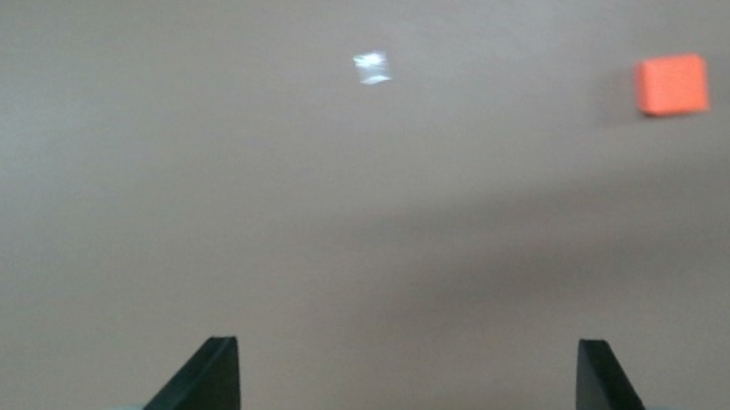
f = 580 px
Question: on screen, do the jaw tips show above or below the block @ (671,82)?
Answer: Below

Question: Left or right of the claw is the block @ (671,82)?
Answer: Right

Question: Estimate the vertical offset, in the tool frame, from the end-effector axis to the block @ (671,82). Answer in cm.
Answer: Up by 7.8 centimetres

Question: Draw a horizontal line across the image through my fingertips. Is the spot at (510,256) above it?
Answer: Yes

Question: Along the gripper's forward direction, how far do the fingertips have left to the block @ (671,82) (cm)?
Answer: 36.7 centimetres

